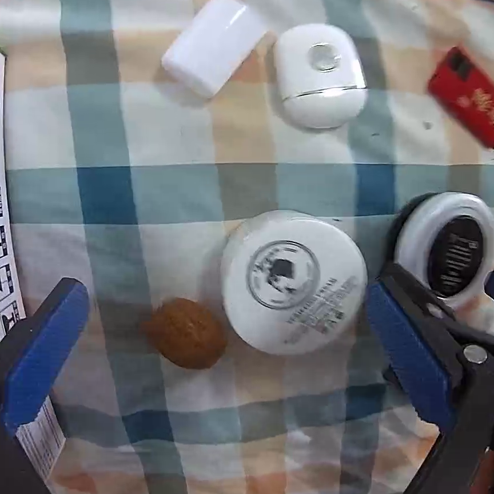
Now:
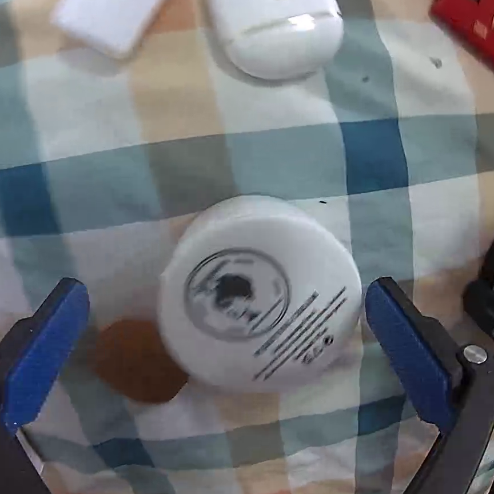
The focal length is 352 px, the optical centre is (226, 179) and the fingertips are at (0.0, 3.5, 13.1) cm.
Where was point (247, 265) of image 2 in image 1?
[292, 253]
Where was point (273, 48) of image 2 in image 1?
[316, 107]
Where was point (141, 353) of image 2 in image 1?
[187, 327]
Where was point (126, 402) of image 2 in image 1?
[165, 372]
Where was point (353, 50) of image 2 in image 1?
[370, 112]
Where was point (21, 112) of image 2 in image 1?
[115, 124]
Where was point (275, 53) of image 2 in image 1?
[316, 110]
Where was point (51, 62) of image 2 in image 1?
[145, 89]
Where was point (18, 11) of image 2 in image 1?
[118, 40]
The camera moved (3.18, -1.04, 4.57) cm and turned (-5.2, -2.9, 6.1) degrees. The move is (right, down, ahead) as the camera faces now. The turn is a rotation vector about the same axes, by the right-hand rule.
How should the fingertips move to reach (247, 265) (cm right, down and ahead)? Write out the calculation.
Match in image 1: (292, 253)
Lens distortion: small
With the camera's turn undone = (292, 253) rotated by (5.2, 2.9, -6.1) degrees = (315, 213)
Shift in x = 315 - 247 = 68 px
Pixels from centre = 315 - 226 = 89 px
Depth = (focal length * move right - pixels from centre * move ahead) / shift = (352 * 3.18 - 89 * 4.57) / 68 = (1119.36 - 406.73) / 68 = 712.63 / 68 = 10.5 cm
Right of the camera = (x - centre x) * depth / focal length = (247 - 226) * 10.5 / 352 = 0.6 cm
Down from the camera = (y - centre y) * depth / focal length = (265 - 179) * 10.5 / 352 = 2.6 cm
Offset = (right, down, depth) - fingertips = (0.6, 2.6, 10.5) - (0.0, 3.5, 13.1) = (0.6, -0.9, -2.6) cm
Is that point where the fingertips would close? maybe
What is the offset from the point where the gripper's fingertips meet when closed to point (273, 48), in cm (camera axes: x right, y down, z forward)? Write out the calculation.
Match in image 1: (316, 107)
Lens distortion: small
With the camera's turn undone = (316, 107) rotated by (5.2, 2.9, -6.1) degrees = (327, 61)
Shift in x = 327 - 273 = 54 px
Pixels from centre = 327 - 226 = 101 px
Depth = (focal length * move right - pixels from centre * move ahead) / shift = (352 * 3.18 - 101 * 4.57) / 54 = (1119.36 - 461.57) / 54 = 657.79 / 54 = 12.2 cm
Right of the camera ≈ 1.7 cm
Down from the camera ≈ -4.8 cm
Offset = (right, down, depth) - fingertips = (1.7, -4.8, 12.2) - (0.0, 3.5, 13.1) = (1.7, -8.3, -0.9) cm
Is that point where the fingertips would close? no
